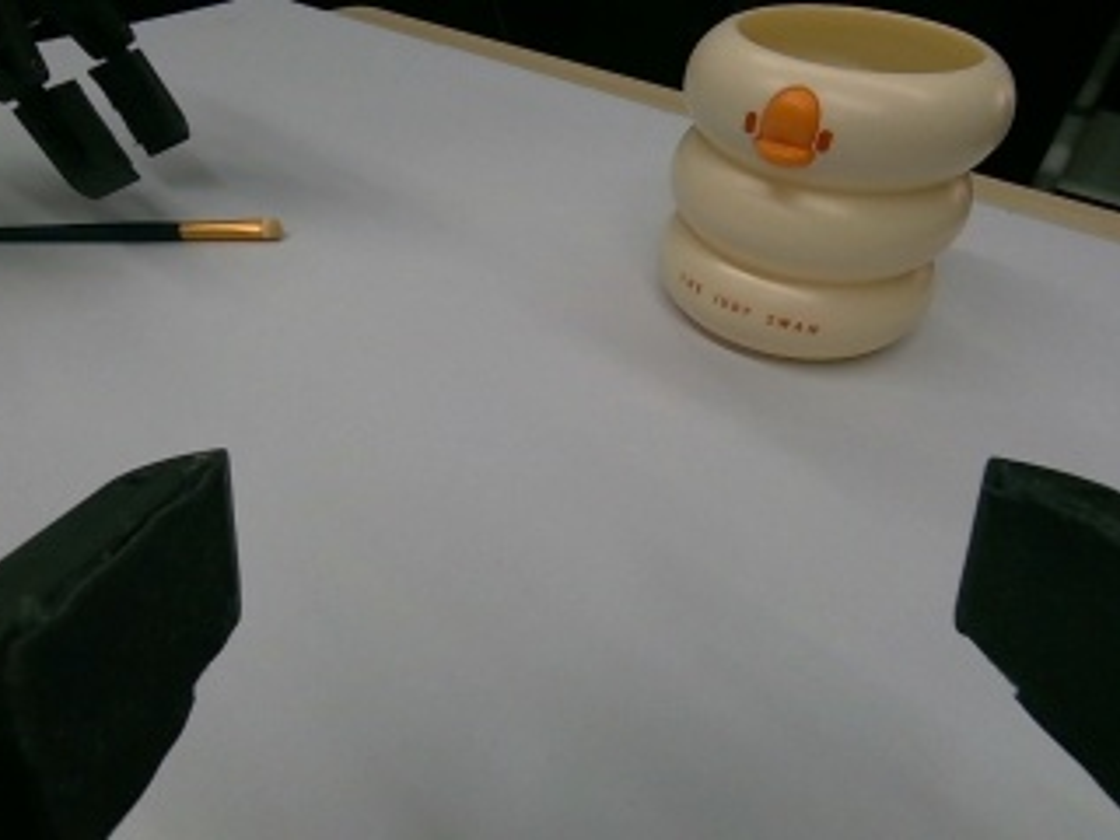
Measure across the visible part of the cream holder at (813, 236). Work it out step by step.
Real span ≈ 9.1 cm
Edges: (675, 193), (951, 239)
Span in the image = sqrt((951 - 675)^2 + (239 - 193)^2) = 280 px
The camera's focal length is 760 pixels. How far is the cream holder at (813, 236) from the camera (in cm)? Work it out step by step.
Depth = focal length * real span / span in the image = 760 * 9.1 / 280 = 24.7 cm
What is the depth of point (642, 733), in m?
0.170
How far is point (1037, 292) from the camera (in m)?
0.315
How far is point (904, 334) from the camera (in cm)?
27.1
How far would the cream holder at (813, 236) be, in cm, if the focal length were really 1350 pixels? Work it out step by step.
Depth = focal length * real span / span in the image = 1350 * 9.1 / 280 = 43.9 cm
